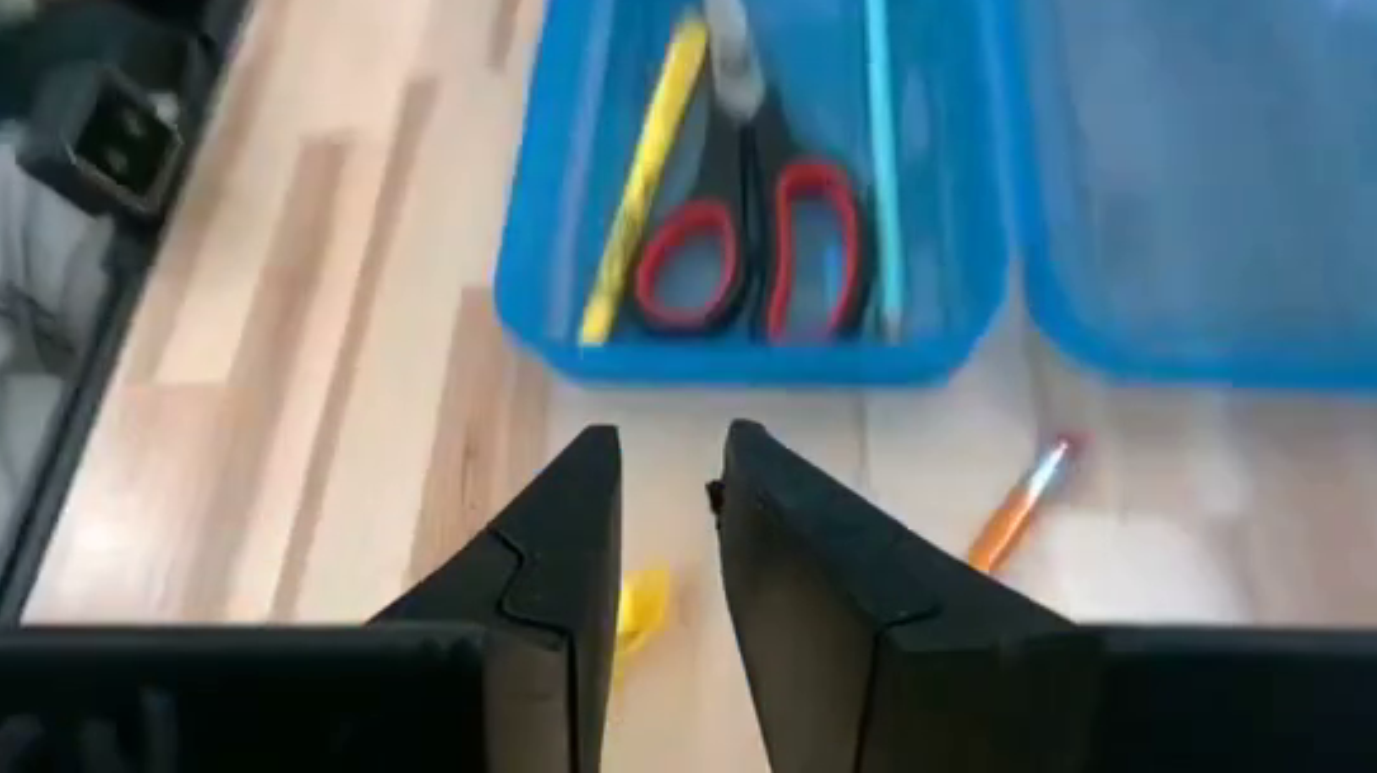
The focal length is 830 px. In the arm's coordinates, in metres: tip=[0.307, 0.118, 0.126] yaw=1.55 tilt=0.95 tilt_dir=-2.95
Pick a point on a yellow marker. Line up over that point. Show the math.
Yellow marker: at (688, 49)
Where the gripper would land: (774, 640)
Gap right in the image ≈ -0.005 m
Gap up in the image ≈ 0.200 m
Image right, in the arm's axes = (cos(yaw), sin(yaw)) = (cos(1.55), sin(1.55)) = (0.021, 1.000)
Image up, in the arm's axes = (-sin(yaw), cos(yaw)) = (-1.000, 0.021)
Move = gap right × image right + gap up × image up = -0.005 × (0.021, 1.000) + 0.200 × (-1.000, 0.021) = (-0.200, -0.001) m
Goal = tip + move = (0.307, 0.118) + (-0.200, -0.001) = (0.107, 0.117) m
Length of the move = √((-0.200)² + (-0.001)²) = 0.200 m
Lined up before moving (within 0.02 m)? 0.200 ≥ 0.02, so no
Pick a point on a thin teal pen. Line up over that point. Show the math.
Thin teal pen: at (878, 62)
Where the gripper would land: (774, 640)
Gap right in the image ≈ 0.057 m
Gap up in the image ≈ 0.179 m
Image right, in the arm's axes = (cos(yaw), sin(yaw)) = (cos(1.55), sin(1.55)) = (0.021, 1.000)
Image up, in the arm's axes = (-sin(yaw), cos(yaw)) = (-1.000, 0.021)
Move = gap right × image right + gap up × image up = 0.057 × (0.021, 1.000) + 0.179 × (-1.000, 0.021) = (-0.178, 0.061) m
Goal = tip + move = (0.307, 0.118) + (-0.178, 0.061) = (0.129, 0.179) m
Length of the move = √((-0.178)² + 0.061²) = 0.188 m
Lined up before moving (within 0.02 m)? 0.188 ≥ 0.02, so no
